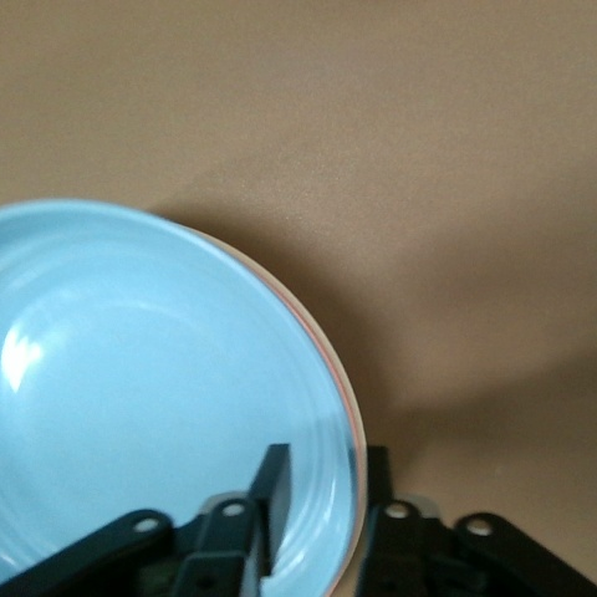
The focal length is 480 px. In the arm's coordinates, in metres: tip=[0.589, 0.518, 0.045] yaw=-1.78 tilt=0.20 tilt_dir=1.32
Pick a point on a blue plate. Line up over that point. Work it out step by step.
Blue plate: at (138, 361)
Where the gripper would land: (343, 450)
Gap right in the image ≈ -0.089 m
Gap up in the image ≈ 0.031 m
Image right, in the arm's axes = (cos(yaw), sin(yaw)) = (cos(-1.78), sin(-1.78)) = (-0.208, -0.978)
Image up, in the arm's axes = (-sin(yaw), cos(yaw)) = (0.978, -0.208)
Move = gap right · image right + gap up · image up = -0.089 · (-0.208, -0.978) + 0.031 · (0.978, -0.208) = (0.049, 0.081) m
Target = tip + move = (0.589, 0.518) + (0.049, 0.081) = (0.638, 0.599) m
Distance to move = √(0.049² + 0.081²) = 0.095 m
Lined up before the move (within 0.02 m)? 0.095 ≥ 0.02, so no
